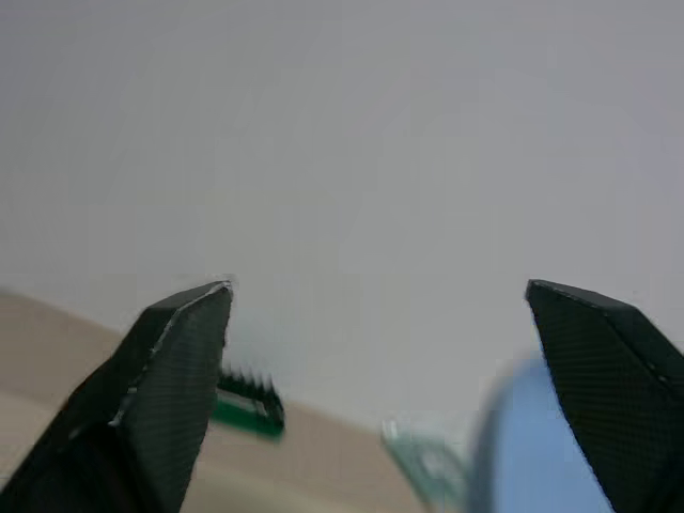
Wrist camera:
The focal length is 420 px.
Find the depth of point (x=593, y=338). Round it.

3 in.

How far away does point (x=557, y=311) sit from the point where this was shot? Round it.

4 in.

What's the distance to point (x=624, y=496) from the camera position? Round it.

3 in.

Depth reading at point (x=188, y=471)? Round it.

3 in.

